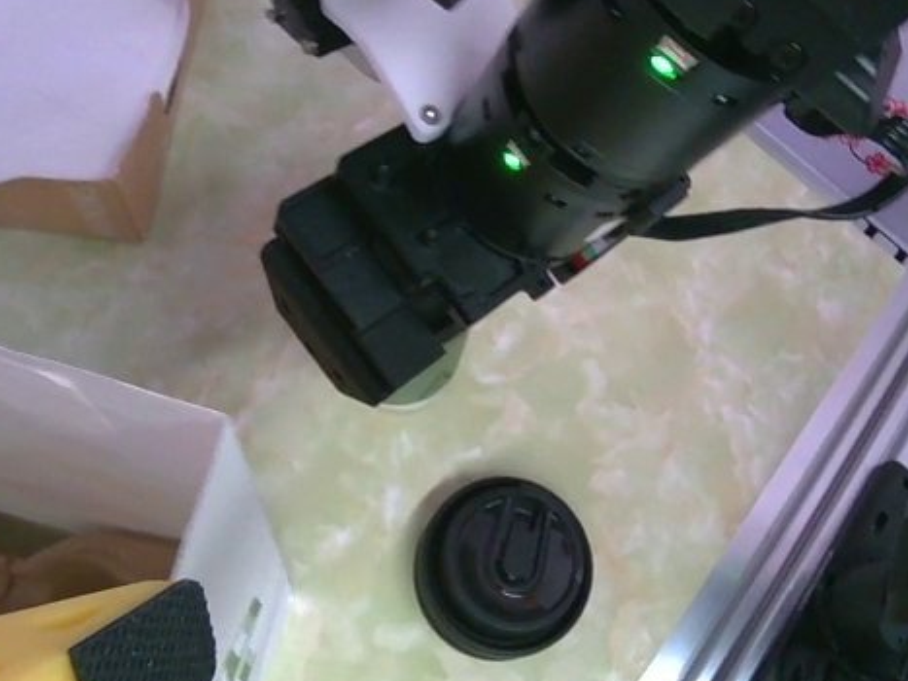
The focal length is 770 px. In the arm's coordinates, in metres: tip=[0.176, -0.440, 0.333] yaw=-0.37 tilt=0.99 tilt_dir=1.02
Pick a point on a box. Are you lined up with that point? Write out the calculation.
Box: pixel (115, 209)
Spot straight below the gripper: (401, 671)
Error right in the image ~ -0.170 m
Error up in the image ~ 0.210 m
Image right, in the arm's axes = (cos(yaw), sin(yaw)) = (cos(-0.37), sin(-0.37)) = (0.932, -0.362)
Image up, in the arm's axes = (-sin(yaw), cos(yaw)) = (0.362, 0.932)
Move = error right * image right + error up * image up = -0.170 * (0.932, -0.362) + 0.210 * (0.362, 0.932) = (-0.082, 0.257) m
Goal = tip + move = (0.176, -0.440) + (-0.082, 0.257) = (0.094, -0.183) m
Length of the move = sqrt((-0.082)**2 + 0.257**2) = 0.270 m
Lined up (within 0.02 m)? 0.270 >= 0.02, so no
